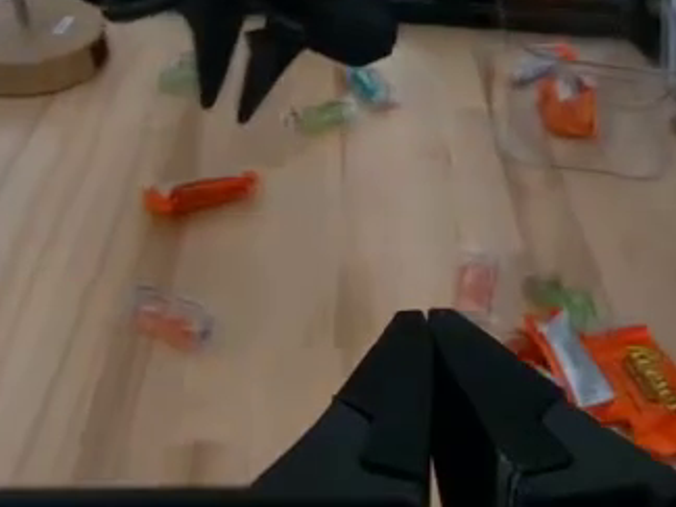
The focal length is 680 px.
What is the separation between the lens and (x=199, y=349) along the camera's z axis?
1.353 ft

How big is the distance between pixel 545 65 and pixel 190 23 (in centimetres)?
40.0

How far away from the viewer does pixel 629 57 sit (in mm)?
715

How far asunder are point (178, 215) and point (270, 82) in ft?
0.405

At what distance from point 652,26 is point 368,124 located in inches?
13.73

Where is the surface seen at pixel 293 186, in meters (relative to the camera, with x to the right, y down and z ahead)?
(-0.034, -0.052, 0.525)

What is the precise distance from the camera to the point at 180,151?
21.56 inches

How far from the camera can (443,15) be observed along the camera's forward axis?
732mm

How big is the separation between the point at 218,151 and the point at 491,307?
0.254 metres

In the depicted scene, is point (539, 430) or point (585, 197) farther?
point (585, 197)

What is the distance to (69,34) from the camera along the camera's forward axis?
60.8 cm

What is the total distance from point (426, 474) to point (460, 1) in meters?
0.741

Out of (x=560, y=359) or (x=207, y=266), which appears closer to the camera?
(x=560, y=359)

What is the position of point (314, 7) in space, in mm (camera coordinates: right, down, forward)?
(-14, -146, 394)

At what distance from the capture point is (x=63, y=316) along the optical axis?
1.394ft

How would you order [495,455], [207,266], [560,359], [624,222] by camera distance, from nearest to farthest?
[495,455] → [560,359] → [207,266] → [624,222]

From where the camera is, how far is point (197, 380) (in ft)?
1.303

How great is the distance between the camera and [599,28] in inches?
29.12

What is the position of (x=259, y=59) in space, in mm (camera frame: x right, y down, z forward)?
(-49, -123, 423)

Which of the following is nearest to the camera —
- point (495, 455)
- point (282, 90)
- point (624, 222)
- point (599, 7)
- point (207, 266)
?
point (495, 455)

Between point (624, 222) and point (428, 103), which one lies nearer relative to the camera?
point (624, 222)

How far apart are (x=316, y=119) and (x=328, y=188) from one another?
9.3cm

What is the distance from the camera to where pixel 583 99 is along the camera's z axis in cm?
60.0
